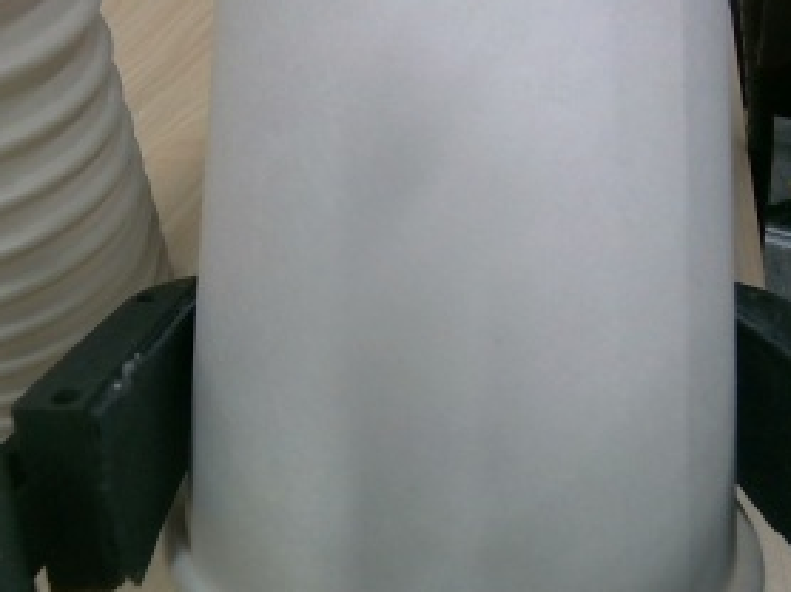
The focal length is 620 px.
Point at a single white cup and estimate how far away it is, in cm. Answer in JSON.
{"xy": [468, 214], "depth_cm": 5.8}
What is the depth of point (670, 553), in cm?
6.3
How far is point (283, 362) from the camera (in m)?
0.064
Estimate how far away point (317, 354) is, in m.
0.062
